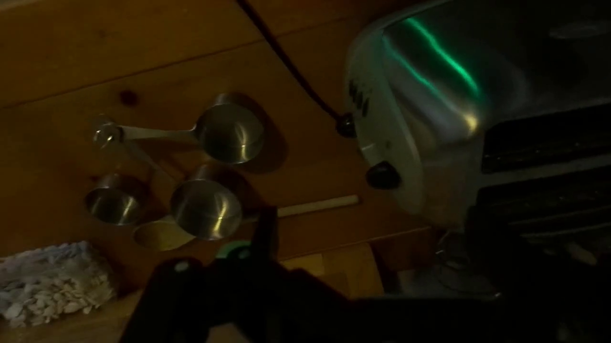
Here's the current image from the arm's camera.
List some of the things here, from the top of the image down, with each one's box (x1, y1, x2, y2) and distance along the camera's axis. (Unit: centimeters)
1. silver toaster: [345, 0, 611, 235]; 21.4 cm
2. metal measuring cup: [117, 93, 266, 164]; 37.5 cm
3. metal measuring cup: [84, 173, 148, 226]; 42.8 cm
4. wooden spoon: [133, 195, 359, 251]; 47.3 cm
5. wooden cutting board: [0, 243, 383, 343]; 49.0 cm

